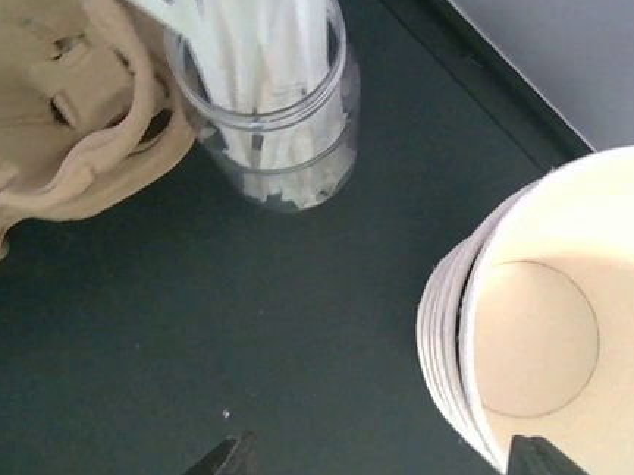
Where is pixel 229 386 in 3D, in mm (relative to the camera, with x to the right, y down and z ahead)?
(-46, 80, 308)

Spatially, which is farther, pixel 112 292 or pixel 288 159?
pixel 112 292

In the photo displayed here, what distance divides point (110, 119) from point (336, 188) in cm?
11.5

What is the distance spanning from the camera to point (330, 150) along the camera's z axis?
24.9cm

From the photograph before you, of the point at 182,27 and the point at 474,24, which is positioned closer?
the point at 182,27

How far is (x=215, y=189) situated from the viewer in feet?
1.07

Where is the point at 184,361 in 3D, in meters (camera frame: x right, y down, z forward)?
(-0.071, 0.067, 0.312)

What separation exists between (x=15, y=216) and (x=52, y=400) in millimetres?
103

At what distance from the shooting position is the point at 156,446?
0.30 m

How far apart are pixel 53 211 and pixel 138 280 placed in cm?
6.7

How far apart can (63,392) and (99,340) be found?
1.27 inches

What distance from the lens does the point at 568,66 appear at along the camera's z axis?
32.3 centimetres

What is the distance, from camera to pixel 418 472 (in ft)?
0.97

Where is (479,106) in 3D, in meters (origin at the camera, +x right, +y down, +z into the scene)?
(0.094, -0.076, 0.330)

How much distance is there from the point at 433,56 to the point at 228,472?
30.4cm

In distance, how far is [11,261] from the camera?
326 mm

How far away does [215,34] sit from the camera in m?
0.17

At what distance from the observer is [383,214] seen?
12.58 inches

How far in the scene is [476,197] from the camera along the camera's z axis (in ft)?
1.04

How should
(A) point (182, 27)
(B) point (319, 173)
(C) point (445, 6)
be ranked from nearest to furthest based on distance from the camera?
(A) point (182, 27)
(B) point (319, 173)
(C) point (445, 6)

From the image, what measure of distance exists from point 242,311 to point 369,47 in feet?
0.55

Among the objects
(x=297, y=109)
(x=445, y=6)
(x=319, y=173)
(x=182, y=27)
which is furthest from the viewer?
(x=445, y=6)
